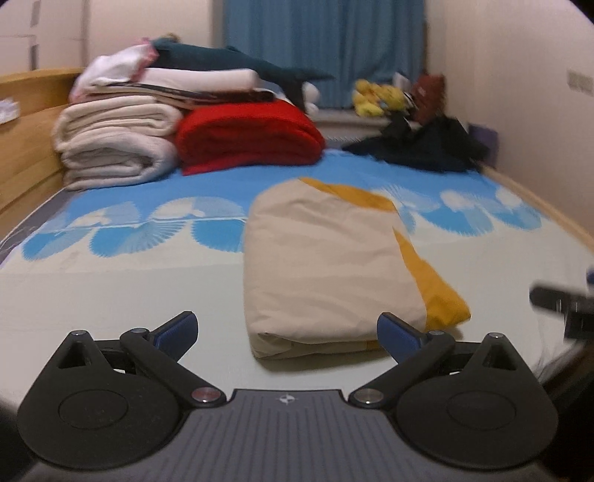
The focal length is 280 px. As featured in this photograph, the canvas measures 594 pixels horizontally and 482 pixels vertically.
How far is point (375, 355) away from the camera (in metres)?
0.333

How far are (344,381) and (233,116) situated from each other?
919 millimetres

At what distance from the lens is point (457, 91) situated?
1.351m

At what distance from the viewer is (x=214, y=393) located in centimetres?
6.0

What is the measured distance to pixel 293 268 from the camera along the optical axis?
1.237 feet

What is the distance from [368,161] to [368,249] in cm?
87.5

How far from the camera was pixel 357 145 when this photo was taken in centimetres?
125.4

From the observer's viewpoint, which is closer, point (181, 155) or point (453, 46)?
point (181, 155)

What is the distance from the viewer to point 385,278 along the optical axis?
36.4 centimetres

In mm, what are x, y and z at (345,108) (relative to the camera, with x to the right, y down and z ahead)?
(451, -1139, 1990)

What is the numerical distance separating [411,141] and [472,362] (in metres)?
1.331

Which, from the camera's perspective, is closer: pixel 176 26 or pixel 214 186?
pixel 214 186

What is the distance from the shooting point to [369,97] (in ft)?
5.003

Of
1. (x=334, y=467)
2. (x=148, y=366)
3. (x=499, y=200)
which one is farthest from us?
(x=499, y=200)

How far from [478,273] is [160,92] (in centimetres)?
122.2

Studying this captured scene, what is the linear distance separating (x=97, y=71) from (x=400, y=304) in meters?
1.422

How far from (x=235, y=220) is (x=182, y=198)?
25.3 cm

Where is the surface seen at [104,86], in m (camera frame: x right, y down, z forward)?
(-0.766, -0.671, 0.792)

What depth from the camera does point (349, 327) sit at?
0.301m

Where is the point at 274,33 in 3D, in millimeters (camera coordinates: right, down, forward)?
(-125, -1693, 1664)

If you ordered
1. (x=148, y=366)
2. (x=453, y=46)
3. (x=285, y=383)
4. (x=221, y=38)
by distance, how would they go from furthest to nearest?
(x=221, y=38)
(x=453, y=46)
(x=285, y=383)
(x=148, y=366)

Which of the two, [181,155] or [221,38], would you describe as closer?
[181,155]

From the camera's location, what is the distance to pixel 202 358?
13.01 inches
